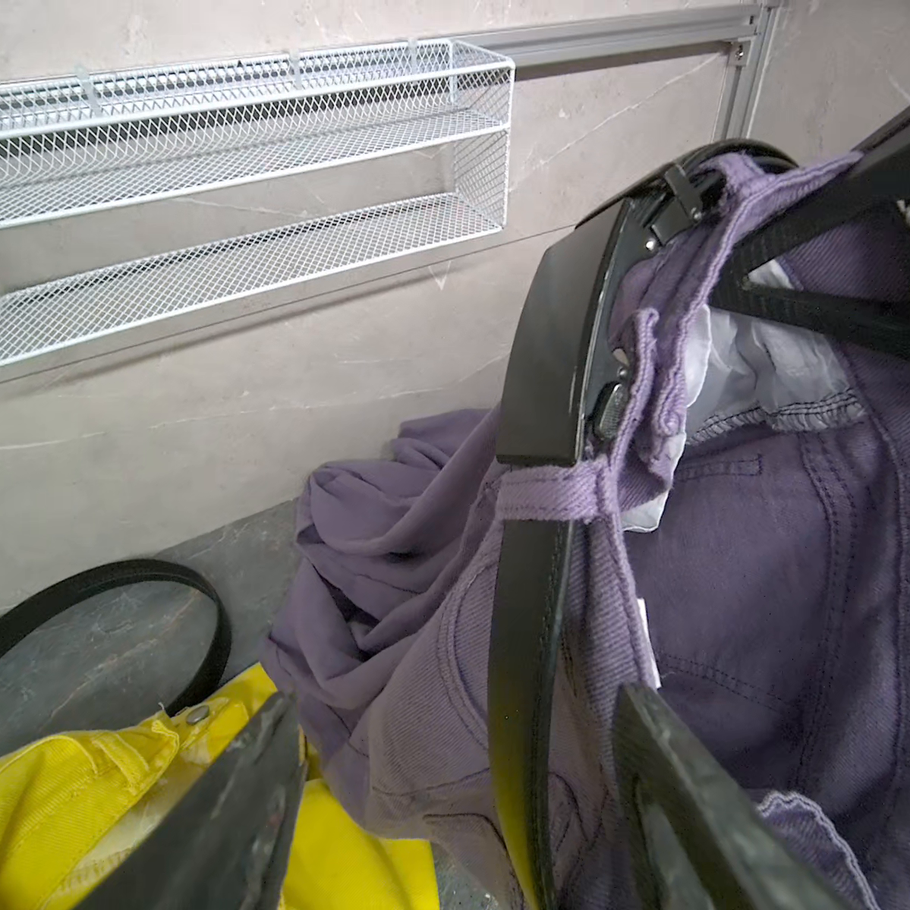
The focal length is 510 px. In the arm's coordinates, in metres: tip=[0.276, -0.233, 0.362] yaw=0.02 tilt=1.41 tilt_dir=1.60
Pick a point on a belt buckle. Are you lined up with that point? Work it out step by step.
Belt buckle: pixel (672, 202)
Going straight down, the gripper lands at: (476, 873)
Offset right in the image ≈ 0.058 m
Offset up in the image ≈ 0.089 m
Image right, in the arm's axes = (cos(yaw), sin(yaw)) = (cos(0.02), sin(0.02)) = (1.000, 0.020)
Image up, in the arm's axes = (-sin(yaw), cos(yaw)) = (-0.020, 1.000)
Move = offset right × image right + offset up × image up = 0.058 × (1.000, 0.020) + 0.089 × (-0.020, 1.000) = (0.056, 0.090) m
Target = tip + move = (0.276, -0.233) + (0.056, 0.090) = (0.332, -0.143) m
Distance to move = √(0.056² + 0.090²) = 0.106 m
Lined up (within 0.02 m)? 0.106 ≥ 0.02, so no
